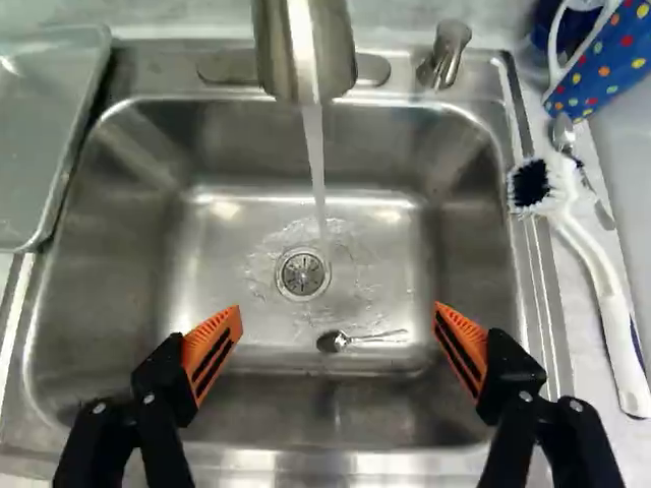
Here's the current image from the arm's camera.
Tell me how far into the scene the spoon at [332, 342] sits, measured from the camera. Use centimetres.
46.2 cm
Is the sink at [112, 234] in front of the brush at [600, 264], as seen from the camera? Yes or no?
no
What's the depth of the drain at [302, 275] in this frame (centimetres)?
49.3 cm
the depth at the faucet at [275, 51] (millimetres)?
115 mm
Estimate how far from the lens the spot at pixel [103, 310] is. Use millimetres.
330 mm
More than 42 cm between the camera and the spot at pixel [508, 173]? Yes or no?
no
